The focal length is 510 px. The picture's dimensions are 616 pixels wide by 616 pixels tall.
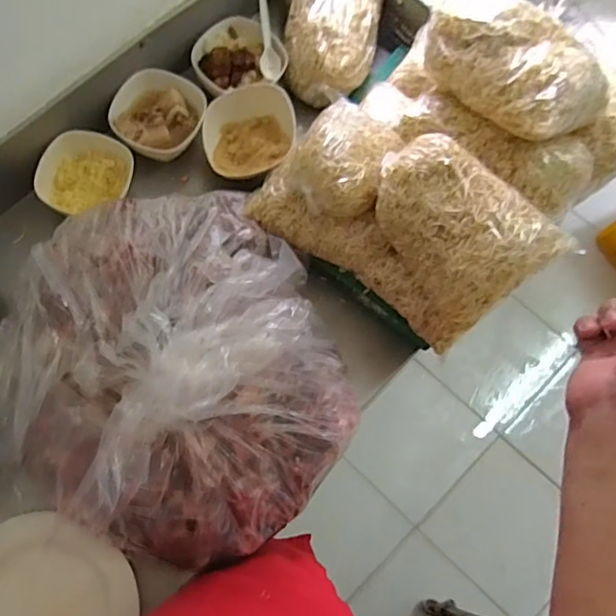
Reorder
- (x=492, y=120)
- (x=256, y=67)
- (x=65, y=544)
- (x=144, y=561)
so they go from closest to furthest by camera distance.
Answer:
(x=65, y=544) → (x=144, y=561) → (x=492, y=120) → (x=256, y=67)

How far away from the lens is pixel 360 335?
0.80 m

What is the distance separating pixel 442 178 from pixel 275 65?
0.37 meters

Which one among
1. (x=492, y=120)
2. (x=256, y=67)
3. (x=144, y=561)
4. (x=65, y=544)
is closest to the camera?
(x=65, y=544)

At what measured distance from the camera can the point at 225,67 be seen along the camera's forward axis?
2.817ft

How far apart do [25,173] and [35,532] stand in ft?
1.75

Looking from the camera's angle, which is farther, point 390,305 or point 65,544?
point 390,305

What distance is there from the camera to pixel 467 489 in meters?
1.51

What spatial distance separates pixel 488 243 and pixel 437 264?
0.06 metres

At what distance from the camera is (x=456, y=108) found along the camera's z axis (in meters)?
0.75

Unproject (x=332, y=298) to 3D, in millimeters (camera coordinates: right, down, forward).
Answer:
(28, -5, 811)

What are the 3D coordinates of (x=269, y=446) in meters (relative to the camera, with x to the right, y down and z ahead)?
(-0.051, 0.178, 0.630)

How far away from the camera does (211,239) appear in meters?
0.70

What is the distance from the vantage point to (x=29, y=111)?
722 millimetres

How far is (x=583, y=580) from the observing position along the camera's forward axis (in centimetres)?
37.7

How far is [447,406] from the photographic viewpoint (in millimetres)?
1738

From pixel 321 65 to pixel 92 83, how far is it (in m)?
0.34

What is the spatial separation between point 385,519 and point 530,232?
1.06 meters

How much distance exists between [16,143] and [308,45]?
0.46m

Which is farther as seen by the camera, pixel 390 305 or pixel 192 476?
pixel 390 305

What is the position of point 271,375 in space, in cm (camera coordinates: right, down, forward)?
(-4.8, 8.4, 60.7)

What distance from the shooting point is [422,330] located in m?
0.74
